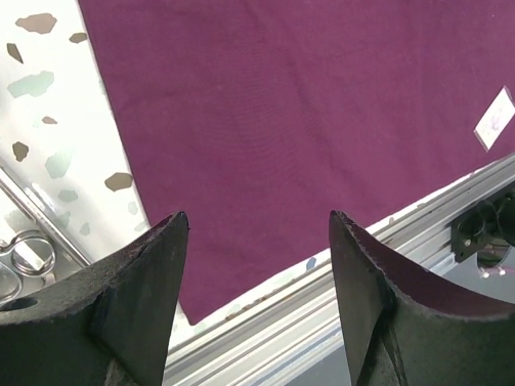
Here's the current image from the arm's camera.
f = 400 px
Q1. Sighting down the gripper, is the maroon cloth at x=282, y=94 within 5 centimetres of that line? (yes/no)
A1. no

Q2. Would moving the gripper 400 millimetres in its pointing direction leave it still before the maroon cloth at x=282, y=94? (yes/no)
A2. no

